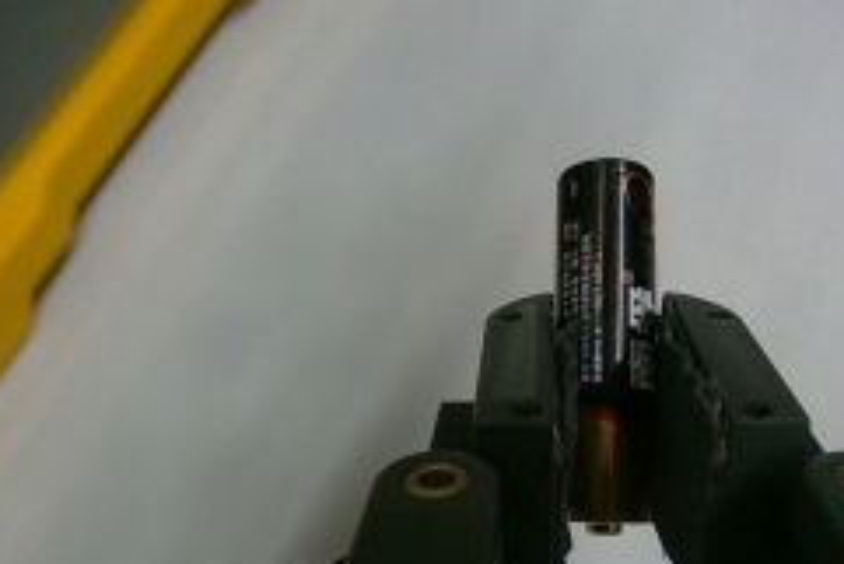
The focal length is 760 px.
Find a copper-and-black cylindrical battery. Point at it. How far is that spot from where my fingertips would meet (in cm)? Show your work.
Where the fingertips would meet: pixel (604, 380), depth ≈ 11.2 cm
Copper-and-black cylindrical battery: pixel (604, 187), depth ≈ 11.4 cm
Ahead = object depth - fingertip depth = 11.4 - 11.2 = 0.2 cm
Right of the fingertips ≈ 0.0 cm
Down from the fingertips ≈ -2.9 cm
Straight-line distance = √(ahead² + right² + down²) = √(0.2² + 0.0² + (-2.9)²) = 2.9 cm
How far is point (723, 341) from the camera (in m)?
0.092
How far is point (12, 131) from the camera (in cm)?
18.3
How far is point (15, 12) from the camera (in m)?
0.172
